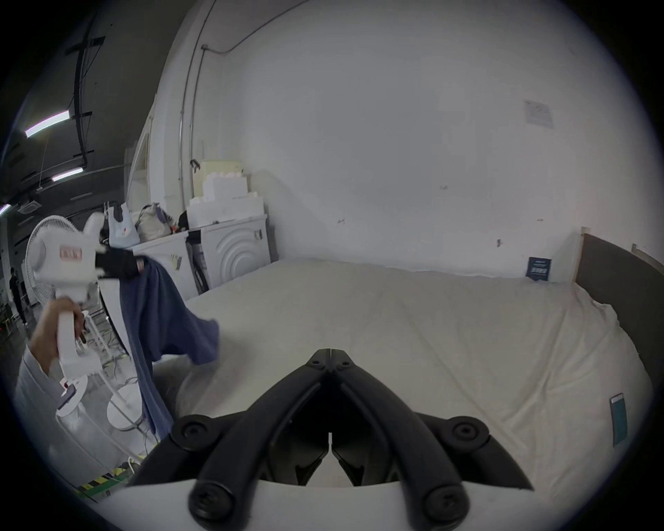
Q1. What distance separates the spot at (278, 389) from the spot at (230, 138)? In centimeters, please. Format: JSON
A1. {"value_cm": 227.6}

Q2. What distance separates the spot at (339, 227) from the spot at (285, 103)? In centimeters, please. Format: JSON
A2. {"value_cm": 111.5}

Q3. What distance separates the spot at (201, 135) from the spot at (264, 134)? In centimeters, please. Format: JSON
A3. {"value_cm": 86.4}

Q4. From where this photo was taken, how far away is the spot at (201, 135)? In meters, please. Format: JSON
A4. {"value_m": 1.477}

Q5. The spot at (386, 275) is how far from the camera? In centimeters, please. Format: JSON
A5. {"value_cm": 98.3}

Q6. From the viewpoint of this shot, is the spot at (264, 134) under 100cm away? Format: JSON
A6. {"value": false}

